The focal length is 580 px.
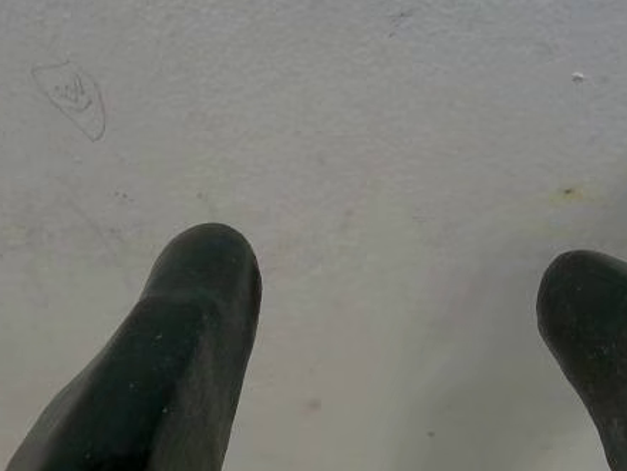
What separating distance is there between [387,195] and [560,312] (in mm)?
205

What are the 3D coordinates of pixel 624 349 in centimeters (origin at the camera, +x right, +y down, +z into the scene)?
(4.1, 1.5, 7.5)

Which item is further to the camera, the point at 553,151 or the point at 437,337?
the point at 437,337

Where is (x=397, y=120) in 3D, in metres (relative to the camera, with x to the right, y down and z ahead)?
(0.038, -0.052, 0.268)

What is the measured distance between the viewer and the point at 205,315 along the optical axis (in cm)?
7.4

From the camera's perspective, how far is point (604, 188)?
0.894 ft

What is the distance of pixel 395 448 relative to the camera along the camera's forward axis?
45.3cm

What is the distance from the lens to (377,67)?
0.253 m

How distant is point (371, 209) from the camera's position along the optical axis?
305 millimetres

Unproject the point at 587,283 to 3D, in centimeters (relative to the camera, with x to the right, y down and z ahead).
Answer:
(4.2, 0.8, 8.8)

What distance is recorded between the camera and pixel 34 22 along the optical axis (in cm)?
26.8

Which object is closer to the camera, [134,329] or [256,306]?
[134,329]

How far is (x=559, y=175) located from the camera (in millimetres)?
272

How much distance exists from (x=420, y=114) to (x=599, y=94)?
0.252ft

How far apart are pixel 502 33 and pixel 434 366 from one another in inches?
8.62

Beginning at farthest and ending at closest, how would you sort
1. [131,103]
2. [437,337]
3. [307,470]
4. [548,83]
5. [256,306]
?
[307,470] > [437,337] > [131,103] > [548,83] > [256,306]

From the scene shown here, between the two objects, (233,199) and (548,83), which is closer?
(548,83)

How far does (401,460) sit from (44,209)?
31.5 centimetres

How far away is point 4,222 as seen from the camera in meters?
0.358

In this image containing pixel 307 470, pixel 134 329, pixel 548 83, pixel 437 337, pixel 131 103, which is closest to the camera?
pixel 134 329

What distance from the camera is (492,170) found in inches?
10.88

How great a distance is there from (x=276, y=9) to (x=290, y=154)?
0.070 m

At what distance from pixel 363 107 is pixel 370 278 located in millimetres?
108
